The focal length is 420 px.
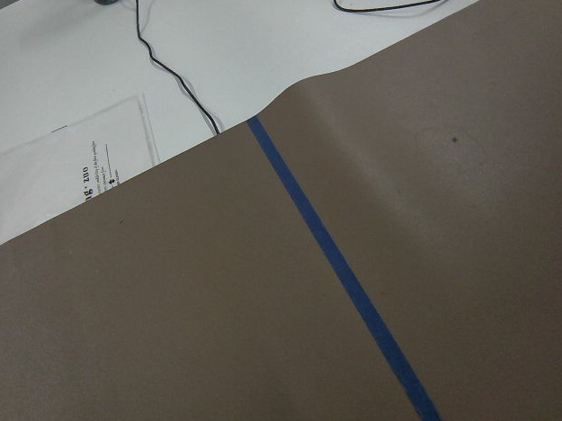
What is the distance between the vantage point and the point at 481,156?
29.6 cm

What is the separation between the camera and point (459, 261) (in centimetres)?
26.1

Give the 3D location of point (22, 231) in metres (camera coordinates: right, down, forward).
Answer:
(-0.309, 0.025, 0.499)

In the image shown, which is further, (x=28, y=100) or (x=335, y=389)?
(x=28, y=100)

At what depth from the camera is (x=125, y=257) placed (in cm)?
32.1

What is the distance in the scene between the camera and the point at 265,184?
32.5 cm

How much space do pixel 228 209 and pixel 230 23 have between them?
16.11 inches

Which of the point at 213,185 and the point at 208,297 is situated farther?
the point at 213,185

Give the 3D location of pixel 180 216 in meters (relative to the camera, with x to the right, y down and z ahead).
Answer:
(-0.079, 0.005, 0.329)

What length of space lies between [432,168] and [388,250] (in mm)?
72

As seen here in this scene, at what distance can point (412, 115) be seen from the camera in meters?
0.327

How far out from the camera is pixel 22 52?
2.335 feet

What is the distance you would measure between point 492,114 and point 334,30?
1.040 feet

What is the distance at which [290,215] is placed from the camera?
306mm

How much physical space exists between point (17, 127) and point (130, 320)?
46.5 cm

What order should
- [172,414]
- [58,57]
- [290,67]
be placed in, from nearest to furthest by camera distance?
[172,414] < [290,67] < [58,57]

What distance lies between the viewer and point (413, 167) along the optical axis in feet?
0.994

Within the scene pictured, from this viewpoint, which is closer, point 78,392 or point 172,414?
point 172,414

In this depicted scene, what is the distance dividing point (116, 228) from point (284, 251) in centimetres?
14.4

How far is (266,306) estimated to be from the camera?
275 millimetres

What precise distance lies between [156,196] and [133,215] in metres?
0.024

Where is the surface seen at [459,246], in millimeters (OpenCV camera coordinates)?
(113, 23, 266)

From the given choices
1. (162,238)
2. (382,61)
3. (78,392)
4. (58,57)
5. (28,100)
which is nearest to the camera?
(78,392)
